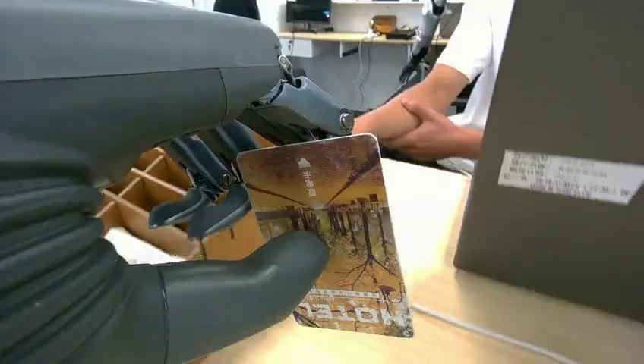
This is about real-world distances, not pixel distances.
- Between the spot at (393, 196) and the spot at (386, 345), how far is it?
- 0.213 meters
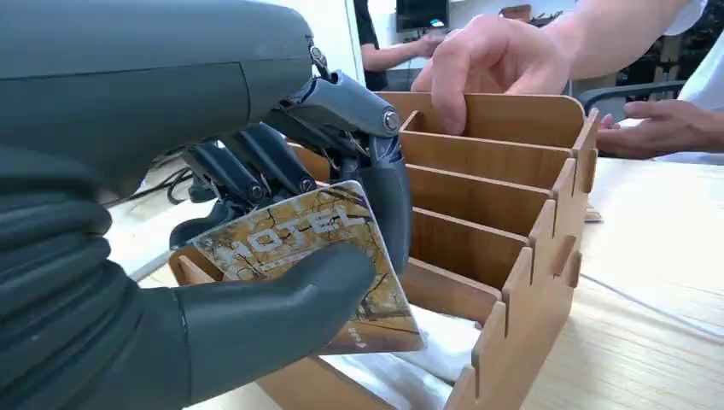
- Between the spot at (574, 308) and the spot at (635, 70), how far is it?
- 1.801 meters
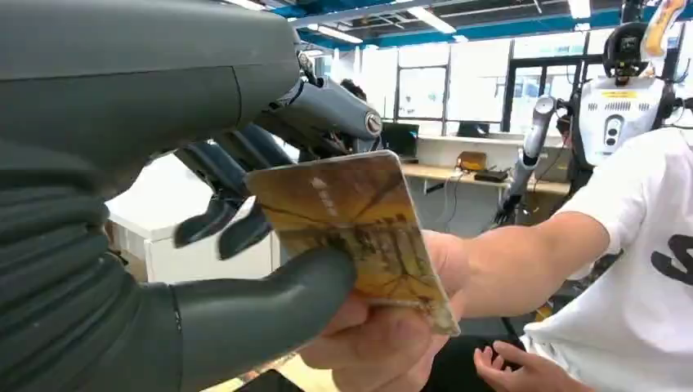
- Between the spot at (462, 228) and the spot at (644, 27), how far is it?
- 1.678 meters
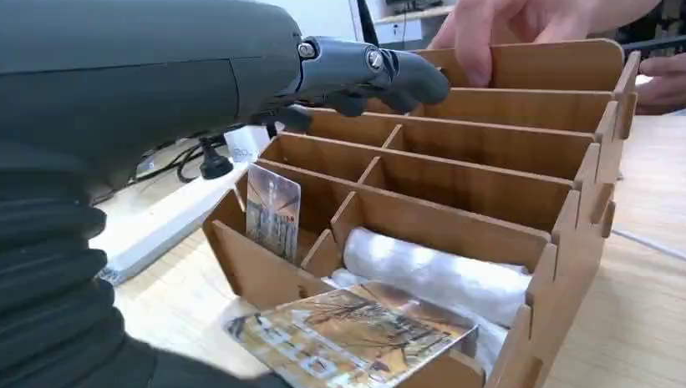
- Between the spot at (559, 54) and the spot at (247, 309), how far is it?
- 0.254 meters
